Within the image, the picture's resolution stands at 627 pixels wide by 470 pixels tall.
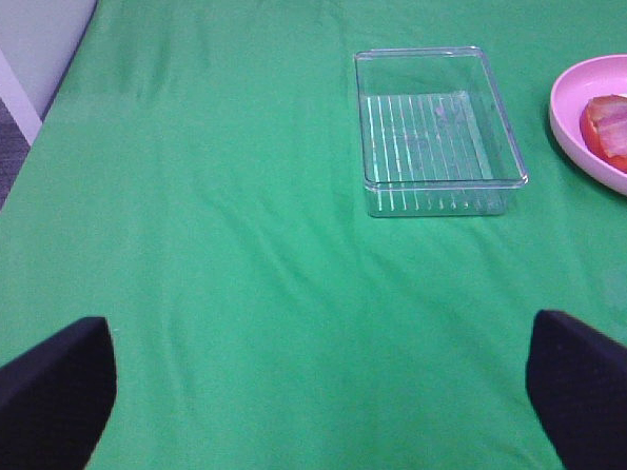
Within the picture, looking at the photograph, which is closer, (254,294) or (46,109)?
(254,294)

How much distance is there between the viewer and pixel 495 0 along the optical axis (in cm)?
67.7

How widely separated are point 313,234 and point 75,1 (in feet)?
1.494

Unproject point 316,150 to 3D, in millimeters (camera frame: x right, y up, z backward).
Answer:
(3, 85, -515)

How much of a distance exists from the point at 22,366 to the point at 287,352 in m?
0.300

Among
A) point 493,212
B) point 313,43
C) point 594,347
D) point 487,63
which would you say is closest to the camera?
point 594,347

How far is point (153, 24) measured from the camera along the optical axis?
0.662 meters

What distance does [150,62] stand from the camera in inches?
24.12

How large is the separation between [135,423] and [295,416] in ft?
0.353

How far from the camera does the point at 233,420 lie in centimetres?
35.8

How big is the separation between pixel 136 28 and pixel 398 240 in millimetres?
453

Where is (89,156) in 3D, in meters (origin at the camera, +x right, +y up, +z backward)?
(-0.222, 0.078, -0.518)

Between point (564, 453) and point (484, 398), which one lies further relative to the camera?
point (484, 398)

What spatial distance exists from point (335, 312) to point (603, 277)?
0.216m

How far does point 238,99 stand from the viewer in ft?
1.861

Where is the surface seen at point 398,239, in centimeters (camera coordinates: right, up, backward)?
(7.3, -0.4, -44.5)

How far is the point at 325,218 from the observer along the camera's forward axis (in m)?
0.462

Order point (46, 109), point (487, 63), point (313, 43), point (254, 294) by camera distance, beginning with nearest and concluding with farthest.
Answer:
point (254, 294) → point (487, 63) → point (46, 109) → point (313, 43)

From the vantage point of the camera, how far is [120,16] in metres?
0.676

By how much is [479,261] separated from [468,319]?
0.056 m

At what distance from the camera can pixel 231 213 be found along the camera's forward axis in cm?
46.9

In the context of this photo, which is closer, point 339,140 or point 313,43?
point 339,140

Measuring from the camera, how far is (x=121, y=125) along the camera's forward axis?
21.48 inches
